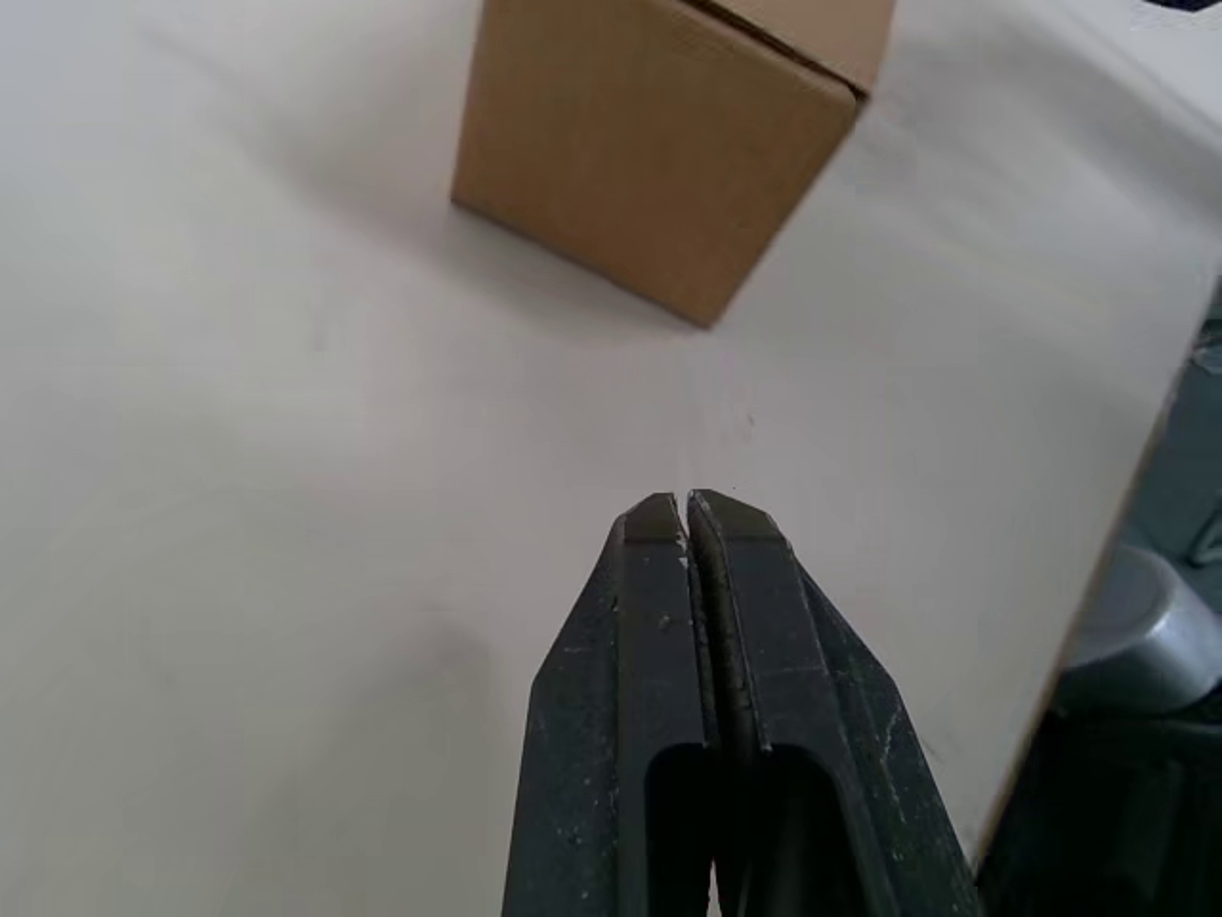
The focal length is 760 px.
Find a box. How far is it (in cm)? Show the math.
Pixel: (646, 134)
Opposite edges: (457, 162), (827, 162)
Apparent span = 827 - 457 = 370 px
Real span ~ 7.4 cm
Distance = focal length * real span / apparent span = 760 * 7.4 / 370 = 15.2 cm
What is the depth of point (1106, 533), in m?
0.213
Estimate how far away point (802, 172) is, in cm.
13.8
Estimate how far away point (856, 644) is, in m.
0.068
